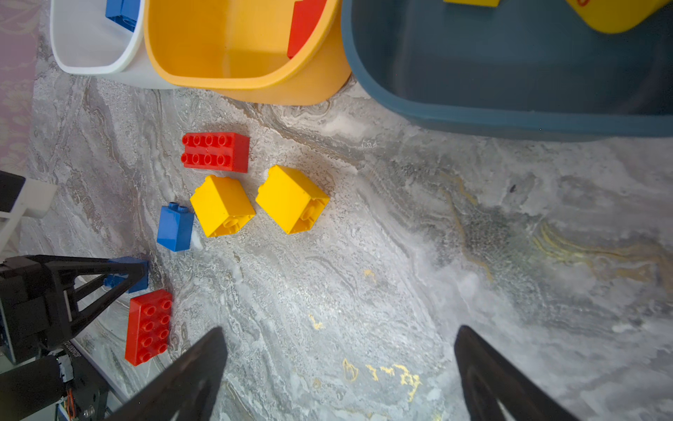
Operator: Suppose two grippers wait at opposite side edges of the image. Which one, right or left, has the shorter reach to the white tub at (96, 48)?
Robot: left
Operator: Suppose you trimmed away the left half of the picture. Would most of the white tub at (96, 48) remain?
Robot: no
